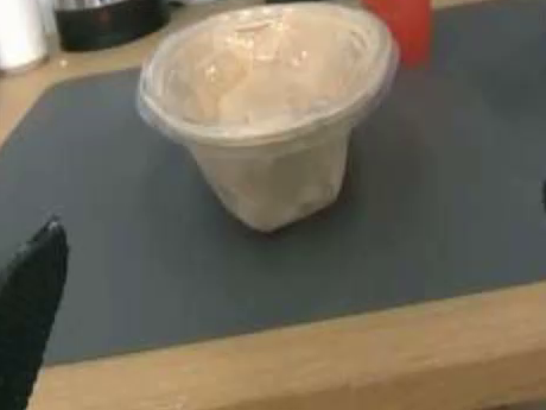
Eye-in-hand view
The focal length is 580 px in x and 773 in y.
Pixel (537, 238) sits 11.5in from the camera.
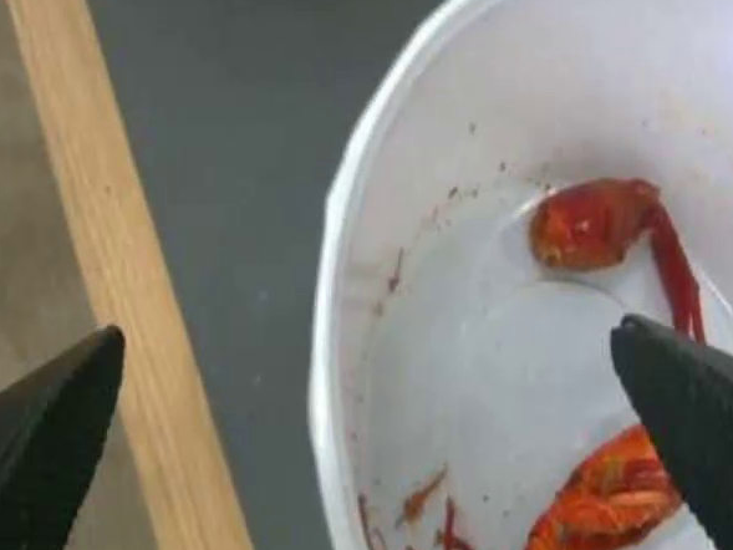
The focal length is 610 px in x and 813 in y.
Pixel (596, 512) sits 8.9in from the camera.
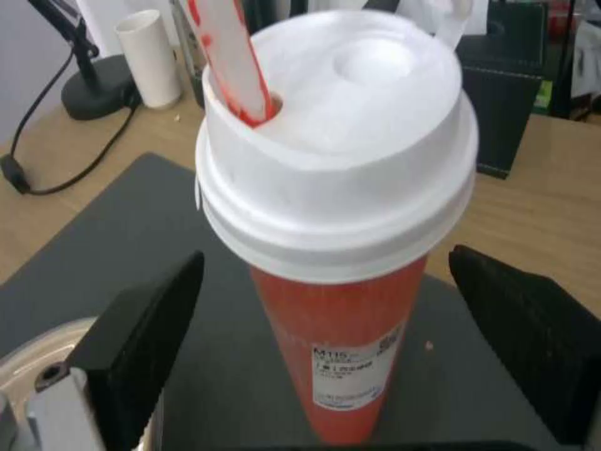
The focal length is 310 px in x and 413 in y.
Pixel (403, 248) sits 2.9in from the camera.
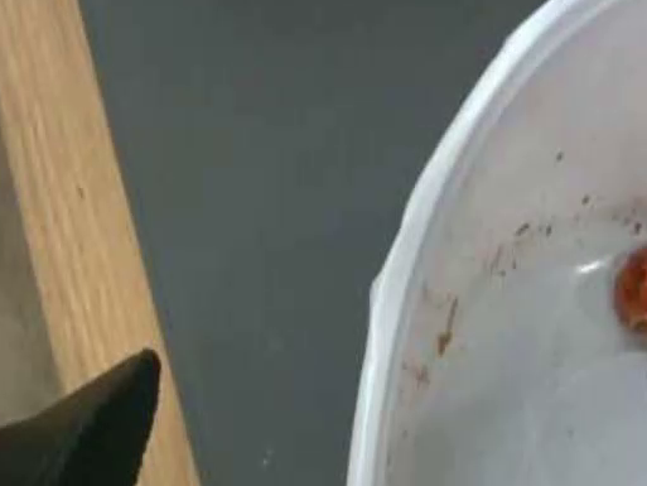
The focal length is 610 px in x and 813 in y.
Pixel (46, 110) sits 8.7in from the camera.
